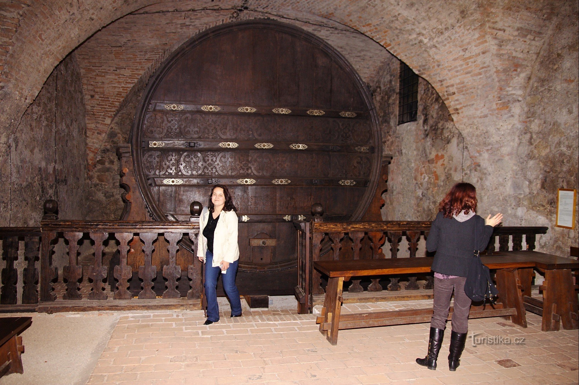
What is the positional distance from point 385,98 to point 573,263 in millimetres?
4262

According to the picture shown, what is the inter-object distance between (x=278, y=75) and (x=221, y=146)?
997mm

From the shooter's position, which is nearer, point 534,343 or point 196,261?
point 534,343

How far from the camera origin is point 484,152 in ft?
16.6

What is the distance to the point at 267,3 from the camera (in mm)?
5891

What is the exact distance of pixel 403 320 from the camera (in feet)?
10.6

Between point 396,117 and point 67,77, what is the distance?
5.02 meters

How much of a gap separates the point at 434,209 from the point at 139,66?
5.01 m

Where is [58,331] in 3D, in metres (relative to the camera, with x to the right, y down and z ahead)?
(-1.79, 1.08, 3.23)

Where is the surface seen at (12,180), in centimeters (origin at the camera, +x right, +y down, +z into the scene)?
(-299, -13, 447)

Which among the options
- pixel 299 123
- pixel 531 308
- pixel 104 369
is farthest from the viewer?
pixel 299 123

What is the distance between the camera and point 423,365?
8.98ft

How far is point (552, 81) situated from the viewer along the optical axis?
14.3 ft

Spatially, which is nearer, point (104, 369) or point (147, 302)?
point (104, 369)

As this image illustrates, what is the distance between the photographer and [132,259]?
4184 millimetres

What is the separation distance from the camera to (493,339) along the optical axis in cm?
322

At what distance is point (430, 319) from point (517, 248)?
1.93 m

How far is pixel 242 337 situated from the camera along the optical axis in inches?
124

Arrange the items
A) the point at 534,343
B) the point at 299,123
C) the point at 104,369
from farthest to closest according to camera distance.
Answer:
the point at 299,123 > the point at 534,343 > the point at 104,369

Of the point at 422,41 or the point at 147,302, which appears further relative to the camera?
the point at 422,41

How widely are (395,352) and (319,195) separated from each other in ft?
6.54

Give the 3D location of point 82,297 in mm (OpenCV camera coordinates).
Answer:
(-2123, 1085, 4266)

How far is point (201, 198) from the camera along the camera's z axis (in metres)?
4.29
